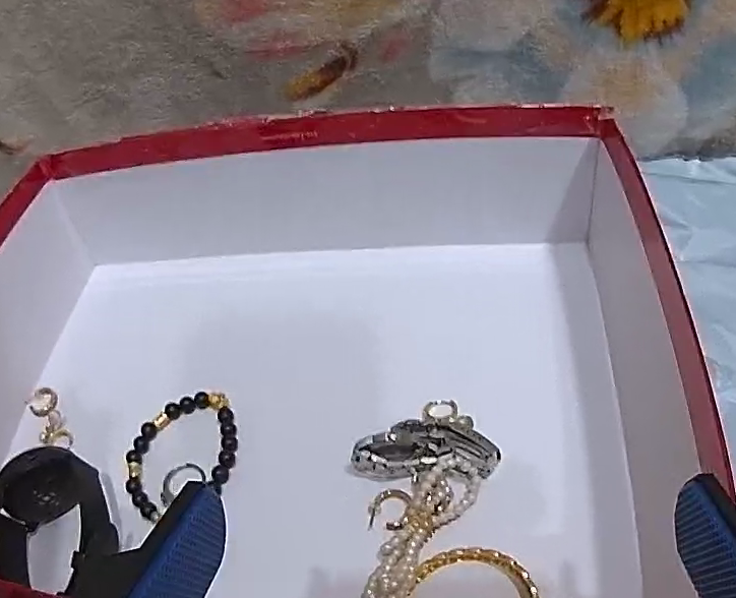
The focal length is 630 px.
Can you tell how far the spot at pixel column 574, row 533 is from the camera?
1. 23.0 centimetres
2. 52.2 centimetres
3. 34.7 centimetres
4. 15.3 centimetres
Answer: 1
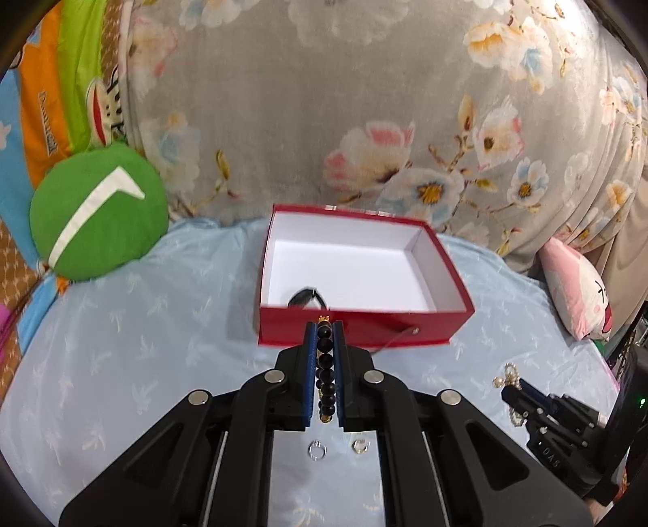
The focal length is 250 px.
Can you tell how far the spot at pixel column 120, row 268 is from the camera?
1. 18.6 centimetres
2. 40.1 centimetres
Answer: 2
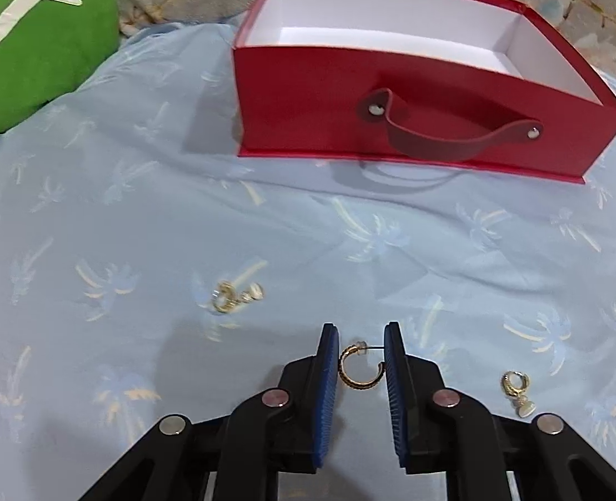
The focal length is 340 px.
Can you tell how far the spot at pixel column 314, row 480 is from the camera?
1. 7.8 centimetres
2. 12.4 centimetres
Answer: 2
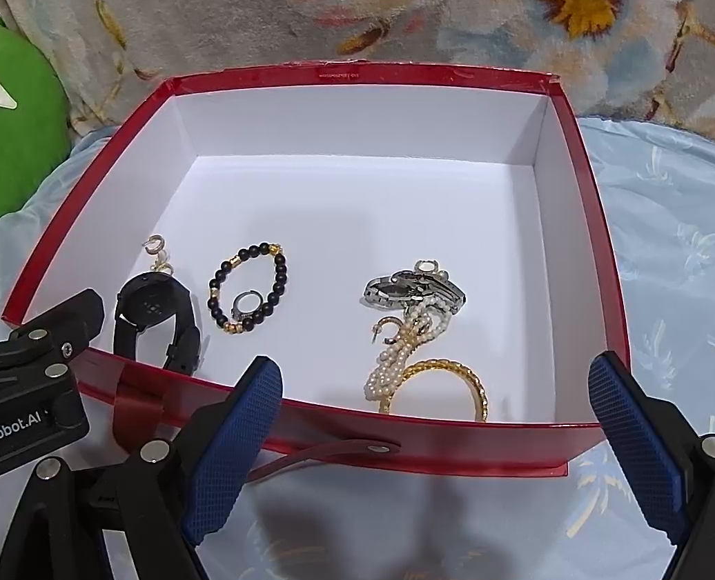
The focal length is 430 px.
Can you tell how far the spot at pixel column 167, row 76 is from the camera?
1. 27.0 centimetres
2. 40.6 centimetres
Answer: 2
